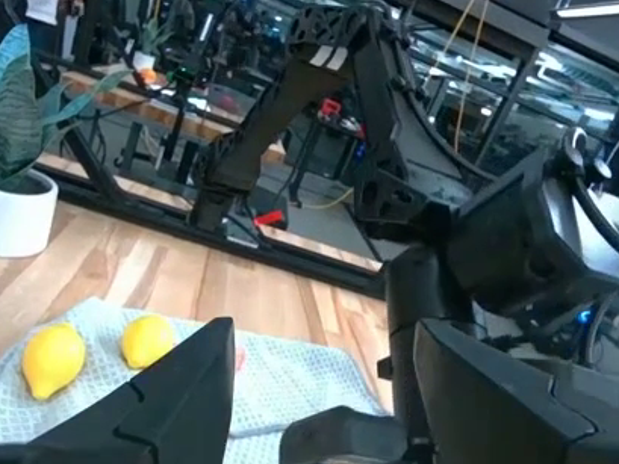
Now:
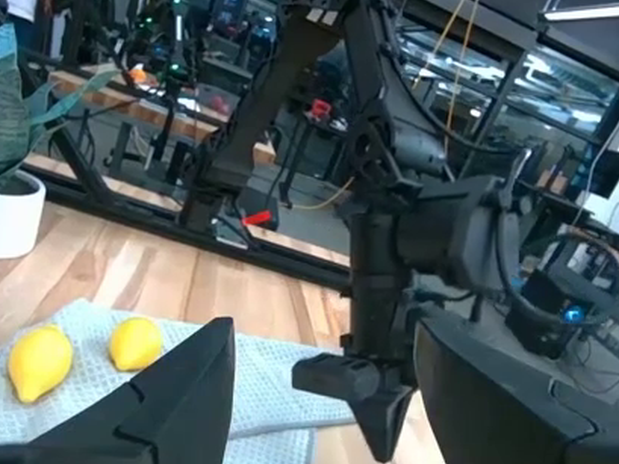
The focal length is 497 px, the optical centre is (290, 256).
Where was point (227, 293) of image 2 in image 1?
[238, 292]
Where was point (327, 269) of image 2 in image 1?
[338, 268]
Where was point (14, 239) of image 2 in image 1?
[27, 238]
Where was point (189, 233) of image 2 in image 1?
[200, 232]
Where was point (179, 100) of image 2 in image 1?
[189, 100]
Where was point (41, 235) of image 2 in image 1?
[54, 233]
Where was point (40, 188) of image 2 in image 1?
[52, 187]
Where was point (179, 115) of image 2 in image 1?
[189, 115]
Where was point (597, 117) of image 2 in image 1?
[610, 115]
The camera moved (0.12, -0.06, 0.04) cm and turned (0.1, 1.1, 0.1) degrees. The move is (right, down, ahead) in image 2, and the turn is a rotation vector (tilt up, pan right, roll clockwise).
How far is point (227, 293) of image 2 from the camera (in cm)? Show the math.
Same point in image 1: (238, 292)
Lens distortion: small
With the camera's turn undone = (238, 292) rotated by (-0.1, -1.1, -0.1) degrees = (228, 293)
Parallax in x = 228 − 227 = 1 px, too small to triangulate
Estimated depth ≈ 65.1 cm
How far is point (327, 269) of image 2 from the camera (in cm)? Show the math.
Same point in image 1: (338, 268)
Lens distortion: small
With the camera's turn undone = (338, 268) rotated by (-0.1, -1.1, -0.1) degrees = (328, 269)
Parallax in x = 328 − 327 = 1 px, too small to triangulate
Estimated depth ≈ 83.2 cm
